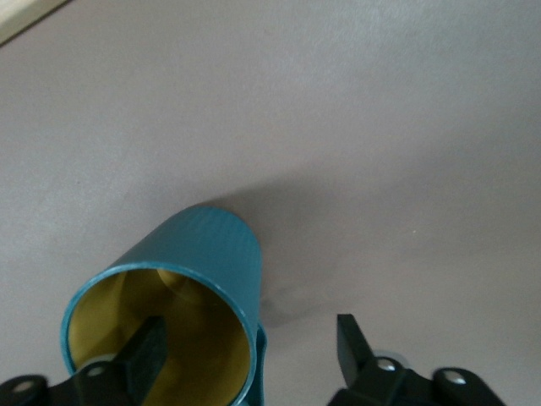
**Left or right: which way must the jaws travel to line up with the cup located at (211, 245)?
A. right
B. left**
B

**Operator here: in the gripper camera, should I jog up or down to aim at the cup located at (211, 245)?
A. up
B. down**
A

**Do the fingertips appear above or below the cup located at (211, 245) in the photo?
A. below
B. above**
A

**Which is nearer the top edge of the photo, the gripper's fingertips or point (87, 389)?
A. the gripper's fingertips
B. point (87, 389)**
A

